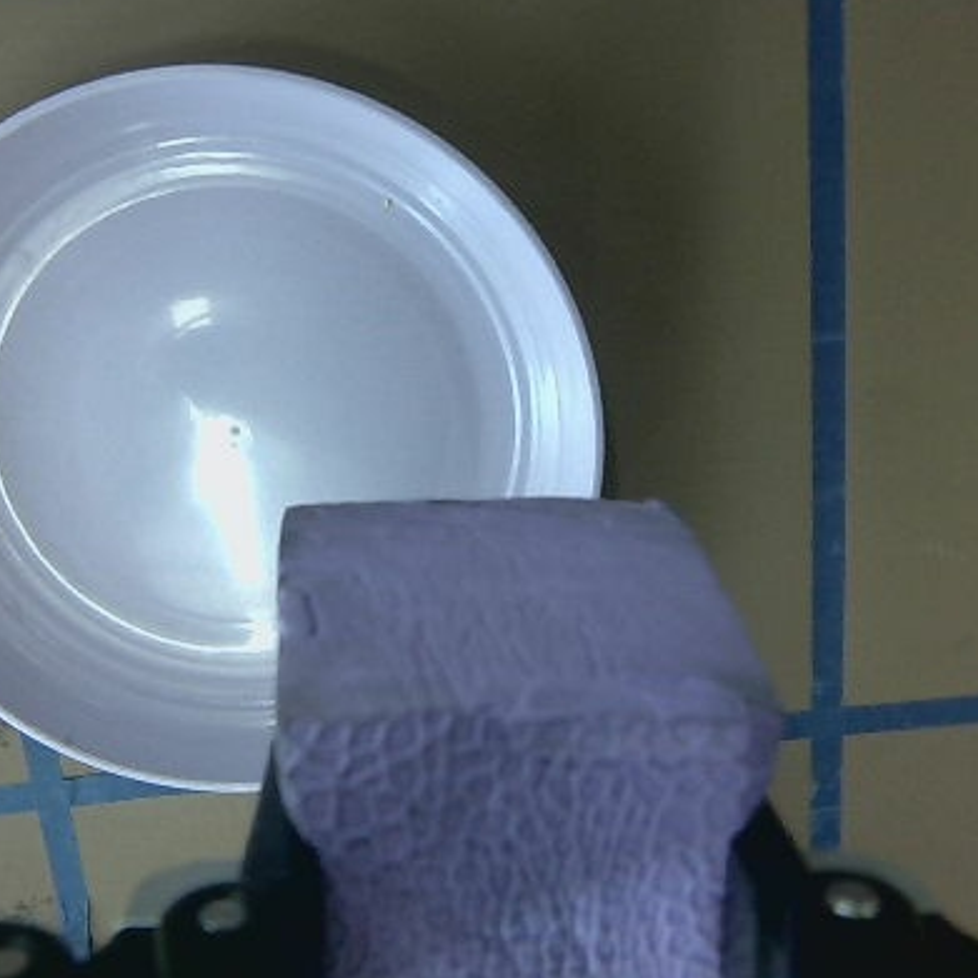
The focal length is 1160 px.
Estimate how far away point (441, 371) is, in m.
0.319
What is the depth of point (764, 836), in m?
0.125
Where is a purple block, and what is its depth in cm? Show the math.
Position in the image: (526, 749)
Endpoints: (276, 740), (776, 740)
Size in pixels = 776 - 276 = 500 px
True size ≈ 5.4 cm
Distance = focal length × true size / size in pixels = 1160 × 5.4 / 500 = 12.5 cm
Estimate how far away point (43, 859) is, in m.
0.362
